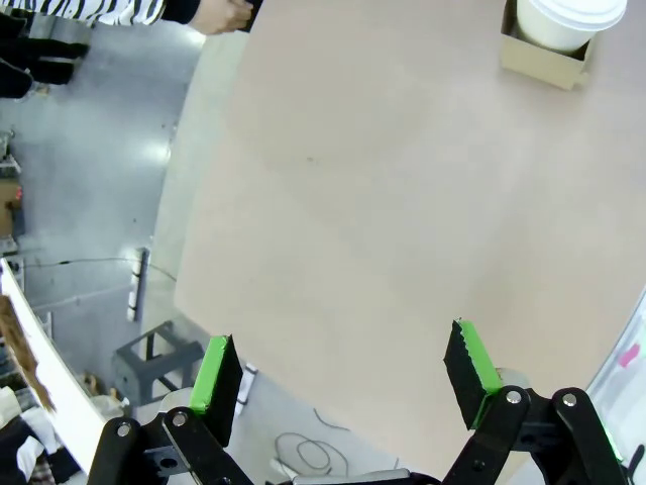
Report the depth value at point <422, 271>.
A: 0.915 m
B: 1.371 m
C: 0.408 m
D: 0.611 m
C
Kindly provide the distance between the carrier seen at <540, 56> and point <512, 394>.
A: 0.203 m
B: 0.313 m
B
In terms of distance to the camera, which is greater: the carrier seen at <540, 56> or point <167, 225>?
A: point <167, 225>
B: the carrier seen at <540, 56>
A
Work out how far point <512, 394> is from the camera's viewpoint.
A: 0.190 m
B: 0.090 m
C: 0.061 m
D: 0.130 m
B
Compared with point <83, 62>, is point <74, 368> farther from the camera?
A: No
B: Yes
B
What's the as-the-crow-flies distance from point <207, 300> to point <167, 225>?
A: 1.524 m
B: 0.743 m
A
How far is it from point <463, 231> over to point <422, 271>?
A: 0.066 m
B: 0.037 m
A
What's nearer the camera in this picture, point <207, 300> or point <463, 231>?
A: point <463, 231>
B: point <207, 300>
A
